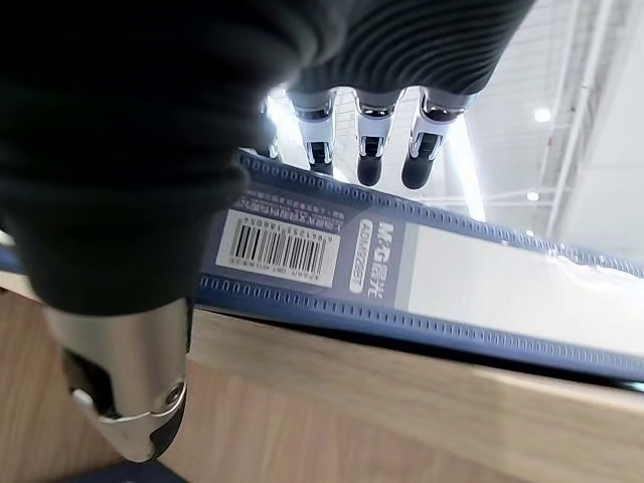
Q1. camera to the surface at (230,313) distance pls
[cm]
A1. It's roughly 9.5 centimetres from the lens.

Q2. which of the surface at (111,358) and the surface at (268,292) does the camera see from farther away
A2. Farther: the surface at (268,292)

Q3. The surface at (376,82) is how far from the camera in cm?
A3. 8.2 centimetres, roughly.

Q4. More than 5 centimetres between the camera and the surface at (425,26)?
A4. Yes.

Q5. The surface at (177,234) — depth in cm?
A5. Roughly 5.5 centimetres from the viewpoint.

Q6. Tell me how far it is between the surface at (177,234) and the surface at (425,26). [cm]
A6. Somewhere around 6.3 centimetres.

Q7. Between the surface at (268,292) and the surface at (376,82), what's the distance in cm?
A7. Straight line: 6.3 centimetres.

